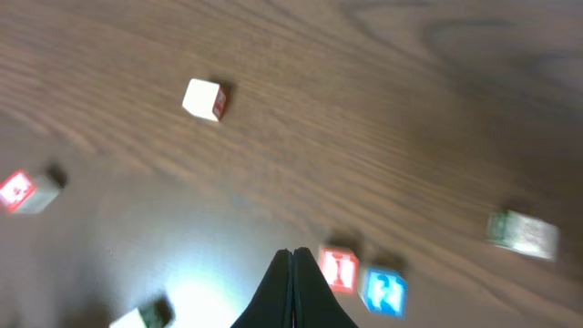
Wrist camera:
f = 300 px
- required jaw opening for the block @ (205, 97) (m): 0.040
